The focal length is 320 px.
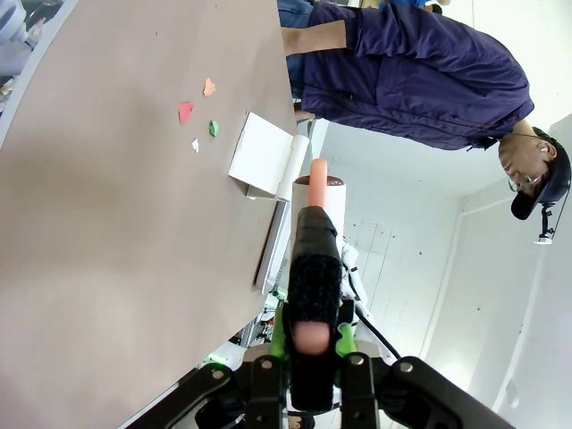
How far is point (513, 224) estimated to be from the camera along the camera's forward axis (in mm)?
2391

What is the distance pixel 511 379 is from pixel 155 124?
2.604 metres

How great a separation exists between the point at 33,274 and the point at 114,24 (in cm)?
16.3

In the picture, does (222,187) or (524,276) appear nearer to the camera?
(222,187)

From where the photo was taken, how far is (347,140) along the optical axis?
3511 mm

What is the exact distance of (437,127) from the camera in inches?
30.66

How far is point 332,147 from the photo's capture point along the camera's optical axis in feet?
12.296

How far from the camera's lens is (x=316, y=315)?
108mm

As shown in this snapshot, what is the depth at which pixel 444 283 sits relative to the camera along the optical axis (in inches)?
138.82

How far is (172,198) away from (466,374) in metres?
3.021

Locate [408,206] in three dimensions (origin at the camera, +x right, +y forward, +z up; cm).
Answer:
(152.5, 381.8, 16.5)

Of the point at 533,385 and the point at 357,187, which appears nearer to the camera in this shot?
the point at 533,385

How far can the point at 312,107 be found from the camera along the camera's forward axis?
84.5 cm

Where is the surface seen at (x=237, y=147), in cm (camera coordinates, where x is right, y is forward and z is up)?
(-7.0, 45.8, 10.3)

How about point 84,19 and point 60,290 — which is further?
point 60,290

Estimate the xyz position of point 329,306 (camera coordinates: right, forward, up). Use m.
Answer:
(0.015, 0.109, -0.030)

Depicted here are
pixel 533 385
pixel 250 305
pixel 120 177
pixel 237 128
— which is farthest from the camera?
pixel 533 385

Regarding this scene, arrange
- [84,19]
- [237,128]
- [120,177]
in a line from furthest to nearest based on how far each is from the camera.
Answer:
[237,128], [120,177], [84,19]

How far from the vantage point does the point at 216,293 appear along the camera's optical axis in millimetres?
570

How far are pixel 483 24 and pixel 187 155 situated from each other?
3216mm

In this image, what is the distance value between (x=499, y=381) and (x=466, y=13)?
10.251 ft

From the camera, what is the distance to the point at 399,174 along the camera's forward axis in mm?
3754

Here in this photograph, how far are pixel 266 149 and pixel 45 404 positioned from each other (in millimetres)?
430
